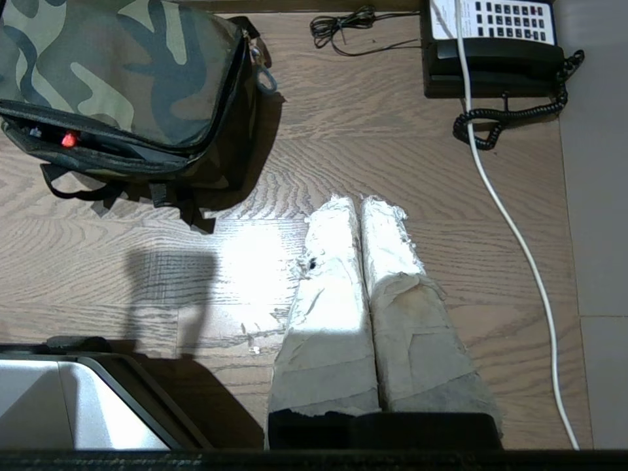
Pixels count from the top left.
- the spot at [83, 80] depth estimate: 20.5 inches.
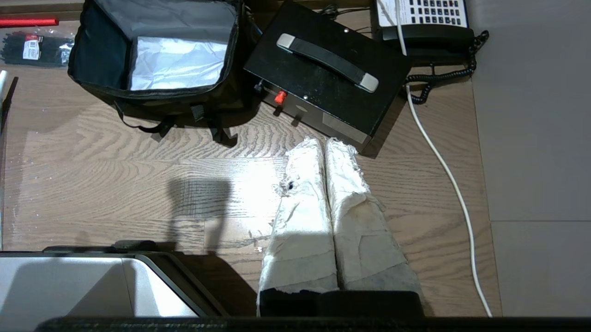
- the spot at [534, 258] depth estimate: 19.8 inches.
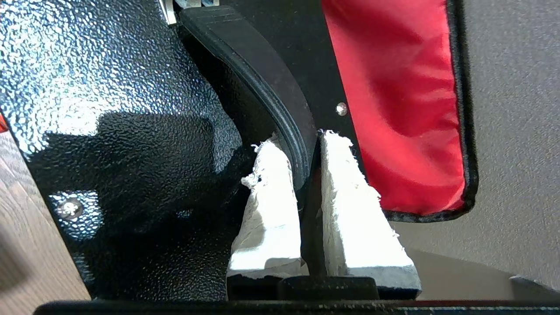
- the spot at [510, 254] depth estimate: 10.3 inches.
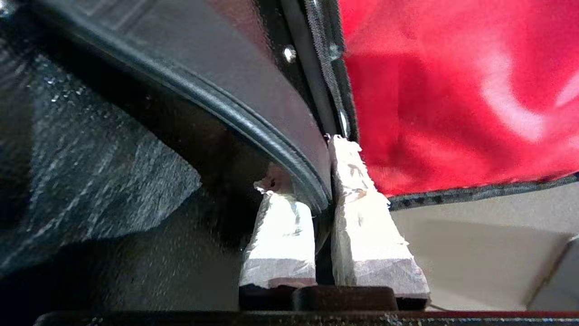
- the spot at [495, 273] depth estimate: 13.9 inches.
